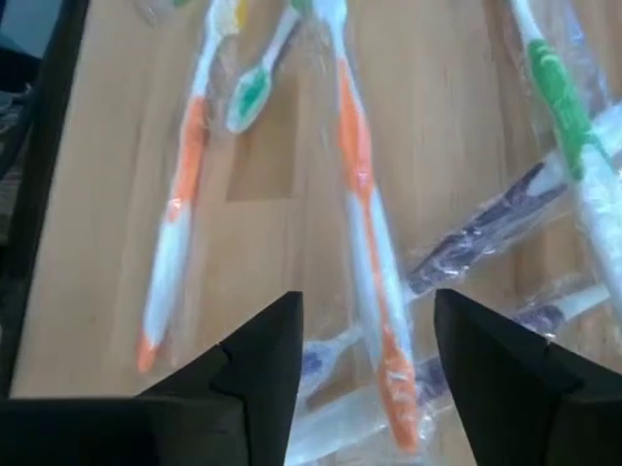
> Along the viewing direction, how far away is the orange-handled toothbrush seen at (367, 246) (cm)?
13.5 cm
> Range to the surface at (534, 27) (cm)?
15.2 cm
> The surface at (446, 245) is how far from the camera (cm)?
14.1 cm
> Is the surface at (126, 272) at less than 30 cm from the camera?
Yes
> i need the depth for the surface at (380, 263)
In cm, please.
13.2 cm
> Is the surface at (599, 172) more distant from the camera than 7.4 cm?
Yes
